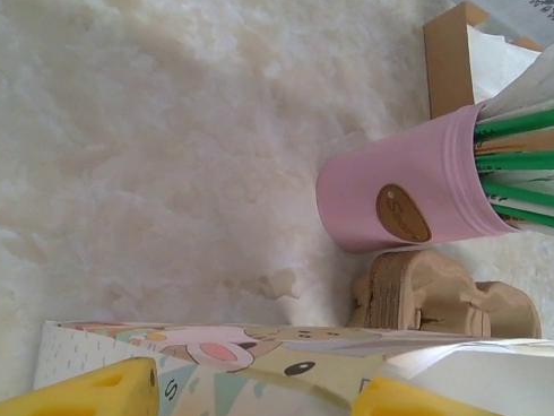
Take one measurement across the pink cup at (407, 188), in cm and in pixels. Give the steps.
Physical size ≈ 9.3 cm
Edge pixels: (392, 136), (423, 243)
Size in pixels = √((423 - 392)² + (243 - 136)²) = 111 px
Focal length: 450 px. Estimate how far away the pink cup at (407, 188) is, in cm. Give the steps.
Distance = focal length · physical size / size in pixels = 450 · 9.3 / 111 = 37.7 cm
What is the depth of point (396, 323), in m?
0.37
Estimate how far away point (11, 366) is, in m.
0.27
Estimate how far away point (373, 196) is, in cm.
37.4
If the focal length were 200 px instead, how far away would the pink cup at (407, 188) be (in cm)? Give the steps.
Distance = focal length · physical size / size in pixels = 200 · 9.3 / 111 = 16.8 cm
